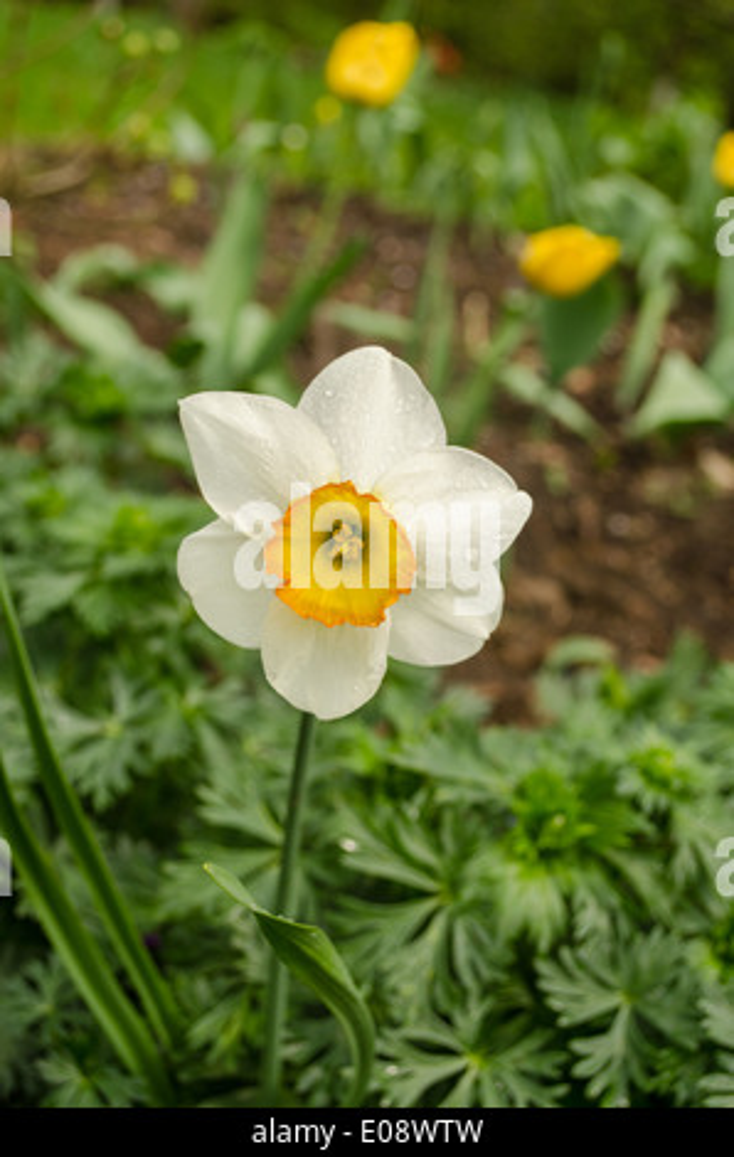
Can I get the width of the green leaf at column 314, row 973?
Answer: 10 millimeters.
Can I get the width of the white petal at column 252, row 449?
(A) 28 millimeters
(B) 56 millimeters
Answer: (A) 28 millimeters
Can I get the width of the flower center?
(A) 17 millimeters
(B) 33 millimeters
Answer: (B) 33 millimeters
